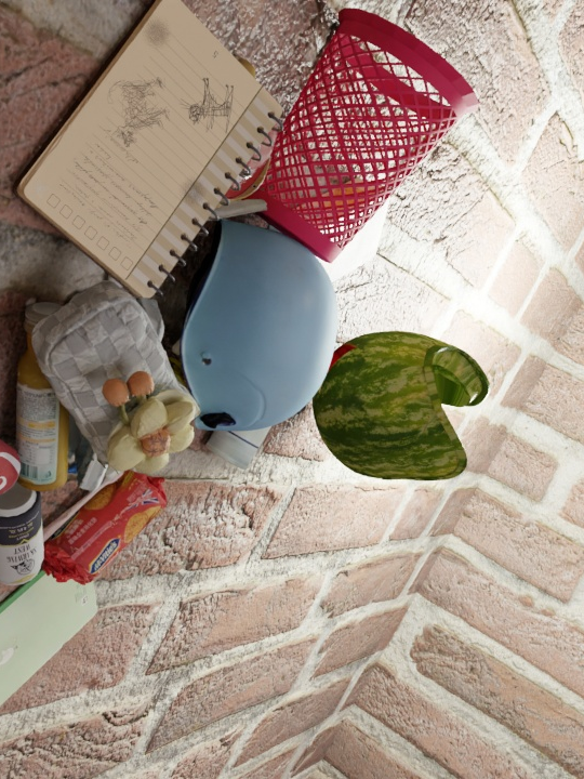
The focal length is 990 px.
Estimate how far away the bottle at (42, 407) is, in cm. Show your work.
Edge pixels: (42, 301), (42, 490)
Actual size ≈ 18.4 cm
Size in pixels = 490 − 301 = 189 px
Distance = focal length × actual size / size in pixels = 990 × 18.4 / 189 = 96.4 cm
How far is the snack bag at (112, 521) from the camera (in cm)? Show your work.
Edge pixels: (160, 477), (57, 581)
Actual size ≈ 17.3 cm
Size in pixels = √((160 − 57)² + (581 − 477)²) = 146 px
Distance = focal length × actual size / size in pixels = 990 × 17.3 / 146 = 117.3 cm
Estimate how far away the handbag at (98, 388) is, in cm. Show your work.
Edge pixels: (79, 292), (156, 477)
Actual size ≈ 18.2 cm
Size in pixels = √((156 − 79)² + (477 − 292)²) = 200 px
Distance = focal length × actual size / size in pixels = 990 × 18.2 / 200 = 90.1 cm
